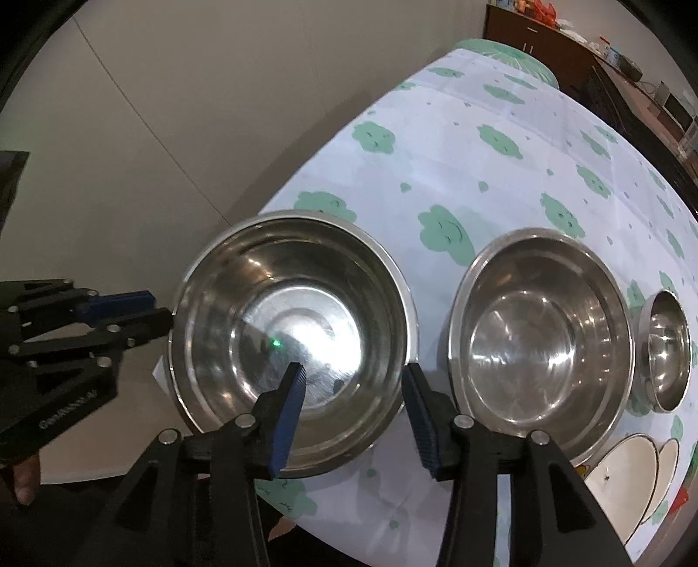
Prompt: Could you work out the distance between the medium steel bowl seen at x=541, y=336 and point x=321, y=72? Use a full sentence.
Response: The straight-line distance between the medium steel bowl seen at x=541, y=336 and point x=321, y=72 is 0.684 m.

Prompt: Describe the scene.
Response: Shiny metal bowls of different sizes sit on a table with a patterned white and green cloth, with white dishes near the lower right. Black gripper parts reach in from the left and bottom. A dark cabinet and a cluttered counter are in the background.

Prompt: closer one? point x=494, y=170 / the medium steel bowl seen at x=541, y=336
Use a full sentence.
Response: Of point x=494, y=170 and the medium steel bowl seen at x=541, y=336, the one in front from the camera's view is the medium steel bowl seen at x=541, y=336.

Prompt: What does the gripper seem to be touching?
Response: A bowl's rim

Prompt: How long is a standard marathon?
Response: A standard marathon is about 42.2 kilometres long.

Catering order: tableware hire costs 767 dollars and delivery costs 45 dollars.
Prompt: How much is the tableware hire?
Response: 767 dollars

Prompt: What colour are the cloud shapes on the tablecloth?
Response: Green

